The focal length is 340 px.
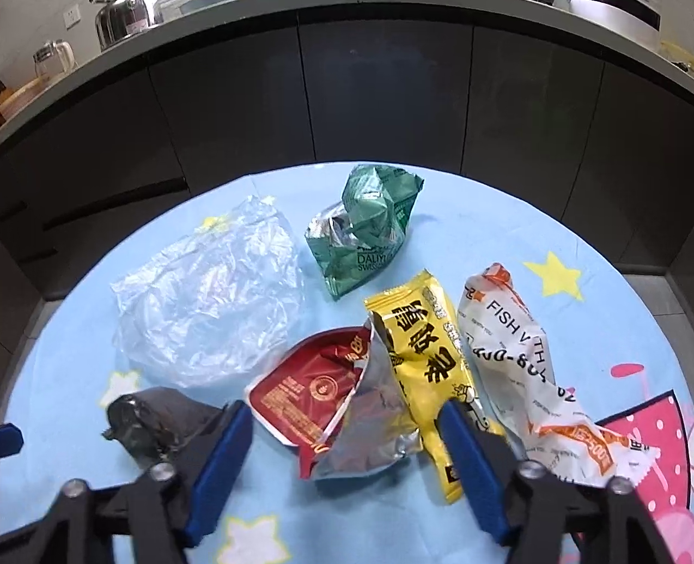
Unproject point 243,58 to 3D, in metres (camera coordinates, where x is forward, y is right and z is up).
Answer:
(0.550, -0.208, 0.462)

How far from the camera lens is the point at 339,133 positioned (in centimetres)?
68.7

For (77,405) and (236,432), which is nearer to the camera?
(236,432)

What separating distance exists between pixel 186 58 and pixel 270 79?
0.198 meters

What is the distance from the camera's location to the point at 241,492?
0.138 metres

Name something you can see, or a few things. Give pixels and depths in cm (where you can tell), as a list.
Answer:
- green wrapper (369, 222): 19.3 cm
- yellow wrapper (424, 368): 15.2 cm
- dark crumpled wrapper (157, 423): 11.9 cm
- clear plastic bag (211, 303)
- kettle (121, 14)

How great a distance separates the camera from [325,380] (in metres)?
0.171

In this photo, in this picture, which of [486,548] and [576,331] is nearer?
[486,548]

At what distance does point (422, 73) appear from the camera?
1.895 ft

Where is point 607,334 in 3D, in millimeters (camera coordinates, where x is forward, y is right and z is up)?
(179, 180, -31)

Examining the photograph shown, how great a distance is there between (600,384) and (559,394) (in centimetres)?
7.2

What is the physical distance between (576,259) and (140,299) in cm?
32.1

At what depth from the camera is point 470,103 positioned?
61.4 centimetres

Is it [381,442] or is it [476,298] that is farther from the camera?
[476,298]

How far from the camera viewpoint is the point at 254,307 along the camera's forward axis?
0.185 meters

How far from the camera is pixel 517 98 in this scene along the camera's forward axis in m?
0.588

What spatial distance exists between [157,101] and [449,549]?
0.869 meters

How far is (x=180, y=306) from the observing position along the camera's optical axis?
179 mm
